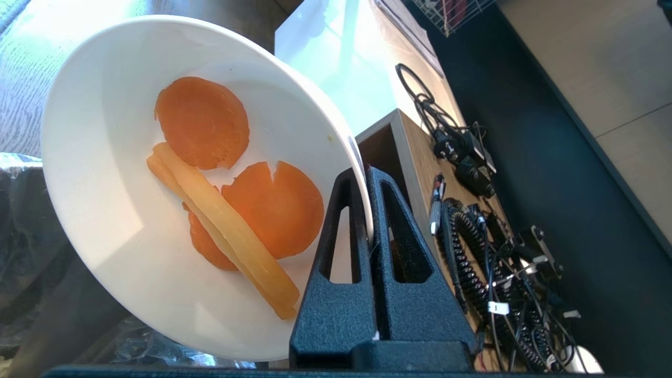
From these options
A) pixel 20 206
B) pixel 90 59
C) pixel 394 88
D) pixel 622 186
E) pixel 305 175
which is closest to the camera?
pixel 90 59

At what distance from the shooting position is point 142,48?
0.109 meters

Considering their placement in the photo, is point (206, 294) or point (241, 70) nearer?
point (241, 70)

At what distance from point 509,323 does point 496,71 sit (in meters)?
0.741

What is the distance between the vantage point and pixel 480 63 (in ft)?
3.005

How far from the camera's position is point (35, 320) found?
28.4 centimetres

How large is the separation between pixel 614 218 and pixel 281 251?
0.701 meters

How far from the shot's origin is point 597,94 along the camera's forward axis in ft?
2.237

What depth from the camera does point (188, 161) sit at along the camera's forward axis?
156mm

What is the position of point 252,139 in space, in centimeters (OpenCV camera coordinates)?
(-3.8, -2.3, 15.1)

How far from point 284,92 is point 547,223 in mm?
734

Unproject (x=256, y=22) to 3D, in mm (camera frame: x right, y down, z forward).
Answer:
(-307, -645, 1289)

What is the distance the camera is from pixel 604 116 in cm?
66.3

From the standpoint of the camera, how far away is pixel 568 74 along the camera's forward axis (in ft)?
2.406

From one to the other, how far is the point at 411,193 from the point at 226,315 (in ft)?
0.961

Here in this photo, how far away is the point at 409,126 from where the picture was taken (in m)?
0.469

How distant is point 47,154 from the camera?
0.123 m

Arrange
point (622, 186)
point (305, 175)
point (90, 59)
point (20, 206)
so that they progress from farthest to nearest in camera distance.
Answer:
point (622, 186), point (20, 206), point (305, 175), point (90, 59)

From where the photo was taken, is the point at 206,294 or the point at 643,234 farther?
the point at 643,234

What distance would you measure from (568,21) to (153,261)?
959 millimetres

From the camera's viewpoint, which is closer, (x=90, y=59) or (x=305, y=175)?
(x=90, y=59)

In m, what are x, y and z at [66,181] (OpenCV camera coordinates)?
(-0.106, -0.004, 0.131)

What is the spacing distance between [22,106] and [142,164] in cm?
59.0
